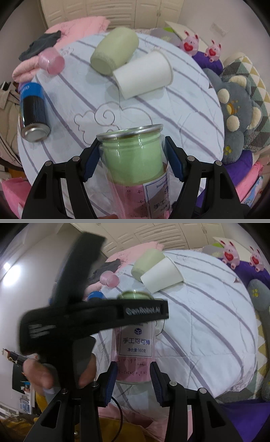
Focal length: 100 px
Q: Estimate the camera's range to pixel (160, 160). (in millimetres)
A: 78 mm
Q: Which is further off, pixel (75, 39) or pixel (130, 54)?
A: pixel (75, 39)
Q: Determine whether pixel (86, 114) is located at a distance greater than 400 mm from the camera. Reply YES or NO.
A: NO
Q: Which sits closer to the camera, pixel (138, 66) or pixel (170, 109), in this frame?
A: pixel (138, 66)
